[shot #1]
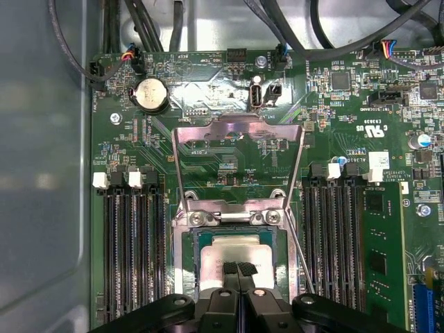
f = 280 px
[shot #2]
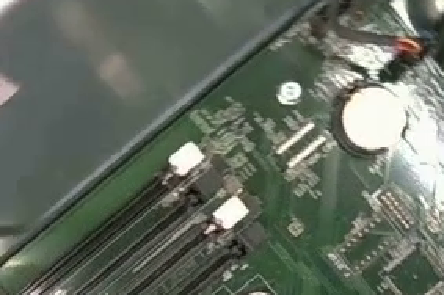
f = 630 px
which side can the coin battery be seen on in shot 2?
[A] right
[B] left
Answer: A
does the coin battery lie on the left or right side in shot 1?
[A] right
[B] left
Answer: B
